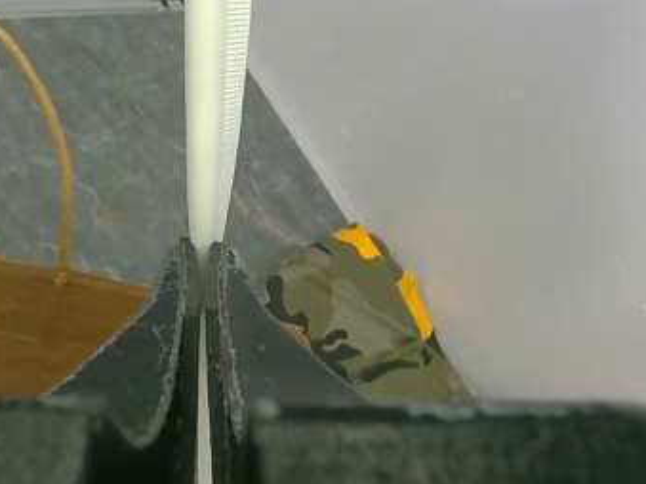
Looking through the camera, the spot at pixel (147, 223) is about 26.4 inches away.
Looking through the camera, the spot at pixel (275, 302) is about 25.2 inches away.
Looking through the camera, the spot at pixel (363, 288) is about 27.8 inches away.
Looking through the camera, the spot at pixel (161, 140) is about 29.0 inches away.
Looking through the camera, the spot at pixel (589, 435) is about 1.4 inches away.
